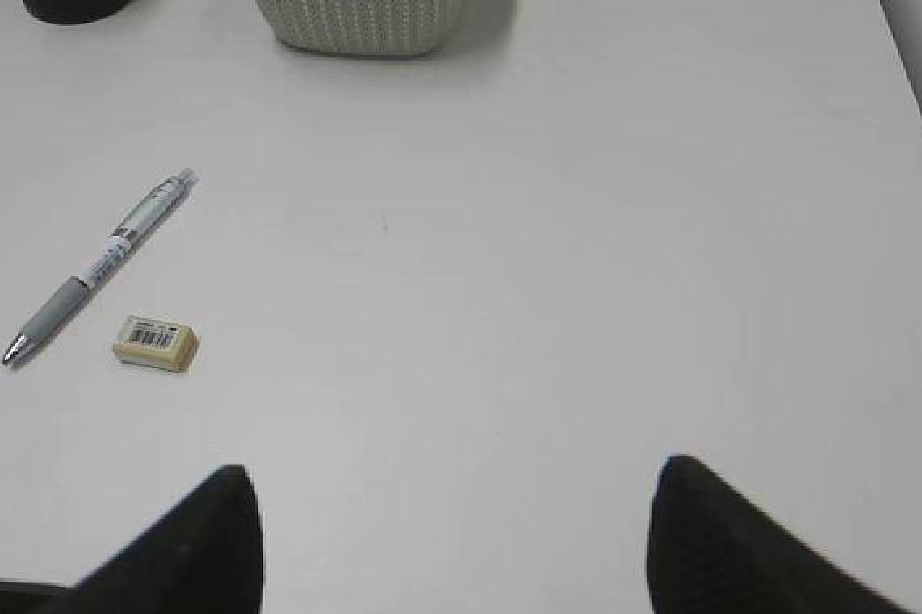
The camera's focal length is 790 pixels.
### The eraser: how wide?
roughly 2.3 cm

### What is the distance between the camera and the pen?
roughly 41.3 cm

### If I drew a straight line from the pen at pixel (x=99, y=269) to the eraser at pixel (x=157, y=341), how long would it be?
roughly 6.4 cm

